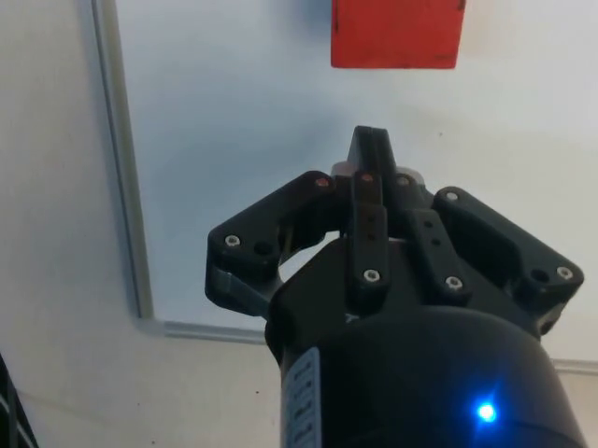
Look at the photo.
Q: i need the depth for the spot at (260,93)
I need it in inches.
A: Approximately 11.7 inches
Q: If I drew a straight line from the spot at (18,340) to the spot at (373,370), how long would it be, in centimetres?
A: Approximately 41.7 centimetres
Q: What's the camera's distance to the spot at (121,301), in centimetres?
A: Approximately 41.4 centimetres
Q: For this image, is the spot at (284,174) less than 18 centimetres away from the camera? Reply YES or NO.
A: NO
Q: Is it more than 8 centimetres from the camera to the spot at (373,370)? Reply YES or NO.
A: YES
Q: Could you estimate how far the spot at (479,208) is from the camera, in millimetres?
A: Approximately 185 millimetres
